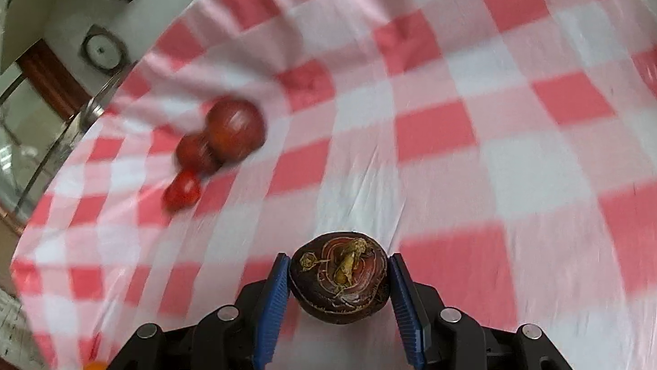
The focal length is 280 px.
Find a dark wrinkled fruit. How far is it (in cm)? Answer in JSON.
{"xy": [338, 273], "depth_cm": 10.7}
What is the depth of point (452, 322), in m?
0.073
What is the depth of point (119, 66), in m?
0.823
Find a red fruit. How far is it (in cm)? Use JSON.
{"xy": [183, 193], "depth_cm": 28.4}
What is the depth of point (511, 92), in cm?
17.0
